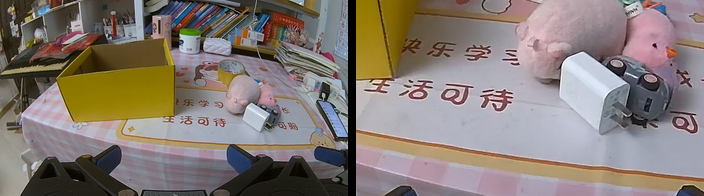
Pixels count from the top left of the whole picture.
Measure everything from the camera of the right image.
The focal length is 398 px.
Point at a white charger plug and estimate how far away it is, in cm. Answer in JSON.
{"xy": [594, 92], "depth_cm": 30.1}
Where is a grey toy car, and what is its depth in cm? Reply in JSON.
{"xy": [639, 87], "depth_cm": 31.1}
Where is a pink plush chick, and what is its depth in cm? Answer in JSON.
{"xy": [652, 42], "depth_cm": 35.3}
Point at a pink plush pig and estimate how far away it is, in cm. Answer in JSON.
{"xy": [575, 29], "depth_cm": 33.0}
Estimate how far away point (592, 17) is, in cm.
33.7
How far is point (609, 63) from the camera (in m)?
0.32
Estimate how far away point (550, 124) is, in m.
0.33
